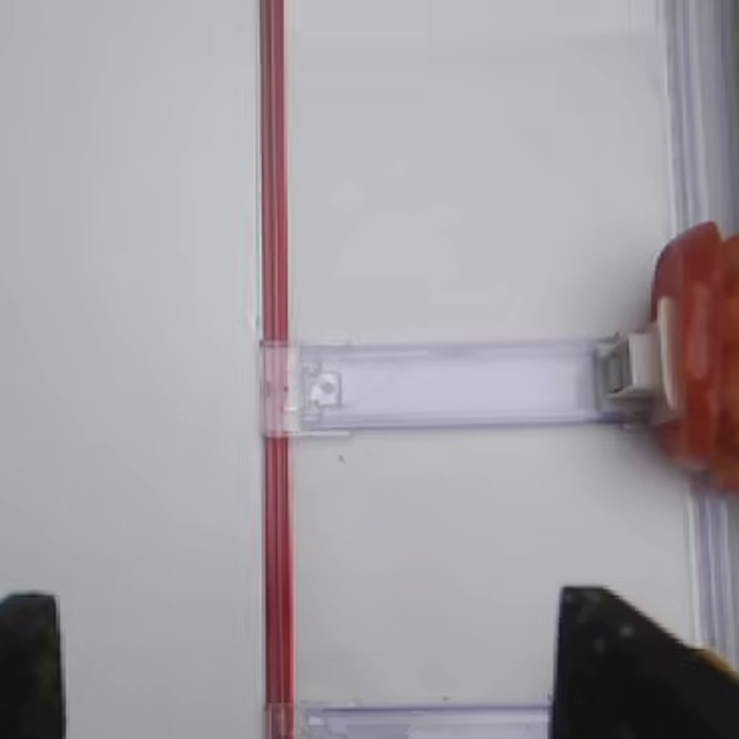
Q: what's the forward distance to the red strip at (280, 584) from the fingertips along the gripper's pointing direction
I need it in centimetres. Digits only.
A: 23.7
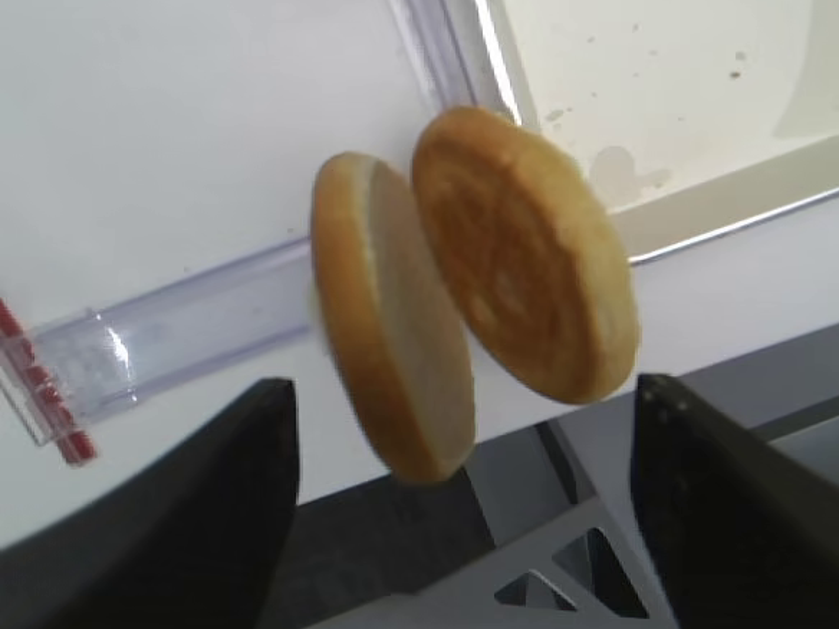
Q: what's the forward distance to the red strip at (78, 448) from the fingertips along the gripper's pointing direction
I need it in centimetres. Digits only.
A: 11.4
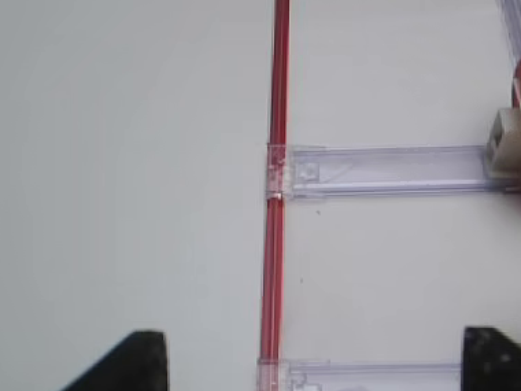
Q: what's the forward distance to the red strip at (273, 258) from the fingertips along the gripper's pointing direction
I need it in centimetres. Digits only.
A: 24.4
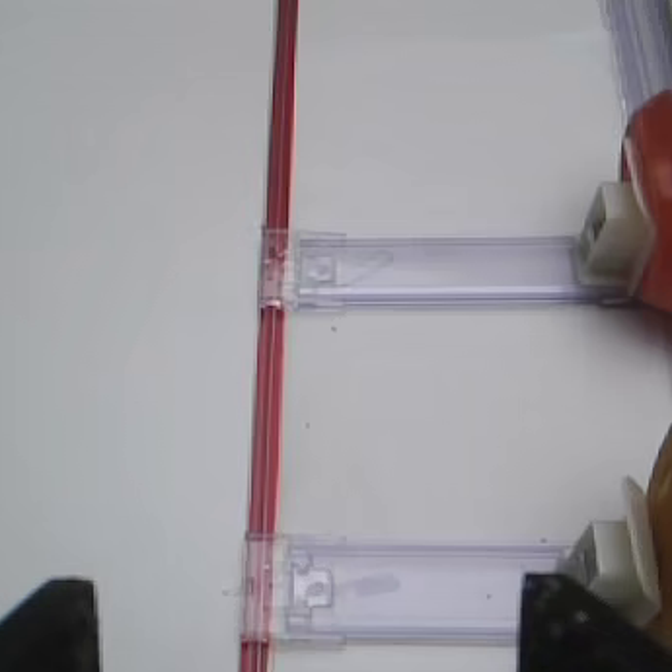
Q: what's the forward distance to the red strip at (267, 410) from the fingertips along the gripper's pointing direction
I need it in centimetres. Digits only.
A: 25.1
